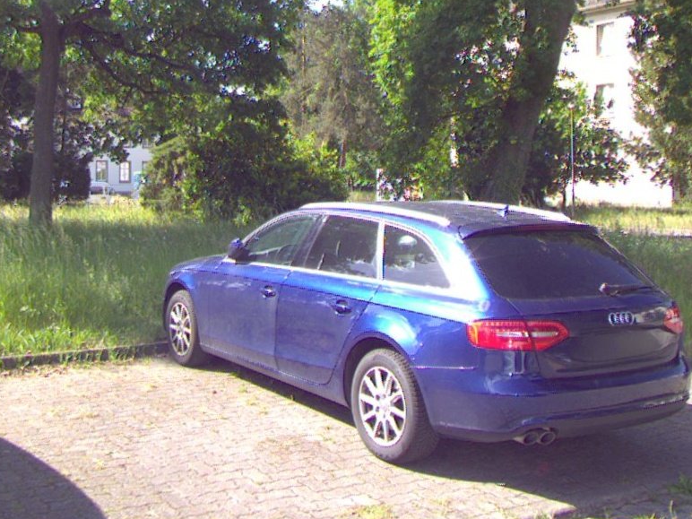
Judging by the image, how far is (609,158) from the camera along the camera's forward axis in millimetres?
45422

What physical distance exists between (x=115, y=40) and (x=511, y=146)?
11250mm

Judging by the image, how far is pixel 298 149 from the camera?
31.1m

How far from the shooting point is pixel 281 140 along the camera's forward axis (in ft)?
95.4

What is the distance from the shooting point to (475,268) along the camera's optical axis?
195 inches

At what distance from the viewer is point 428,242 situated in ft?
16.2

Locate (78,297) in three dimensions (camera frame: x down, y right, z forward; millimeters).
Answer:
(366, -2605, 8382)

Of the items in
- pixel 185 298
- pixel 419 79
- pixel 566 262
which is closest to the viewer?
pixel 566 262

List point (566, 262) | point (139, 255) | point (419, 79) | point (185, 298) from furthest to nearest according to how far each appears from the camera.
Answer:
1. point (419, 79)
2. point (139, 255)
3. point (185, 298)
4. point (566, 262)

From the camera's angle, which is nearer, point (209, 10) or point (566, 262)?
point (566, 262)

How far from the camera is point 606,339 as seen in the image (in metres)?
5.01

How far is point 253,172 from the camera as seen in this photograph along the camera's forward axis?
2811 cm

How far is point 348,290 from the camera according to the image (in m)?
5.58

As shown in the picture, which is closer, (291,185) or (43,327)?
(43,327)

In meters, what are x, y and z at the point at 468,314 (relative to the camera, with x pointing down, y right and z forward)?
(0.27, 0.62, 4.80)

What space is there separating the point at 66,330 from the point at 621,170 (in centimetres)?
4243

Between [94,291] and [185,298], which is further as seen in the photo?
[94,291]

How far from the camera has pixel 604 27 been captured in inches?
2141

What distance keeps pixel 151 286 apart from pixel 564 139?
3562cm

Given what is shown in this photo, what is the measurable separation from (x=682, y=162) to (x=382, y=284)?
3820cm

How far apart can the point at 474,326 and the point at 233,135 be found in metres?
24.7

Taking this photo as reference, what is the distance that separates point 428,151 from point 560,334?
23.5 metres

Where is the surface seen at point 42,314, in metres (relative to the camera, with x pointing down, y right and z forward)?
(0.51, -2.86, 8.08)
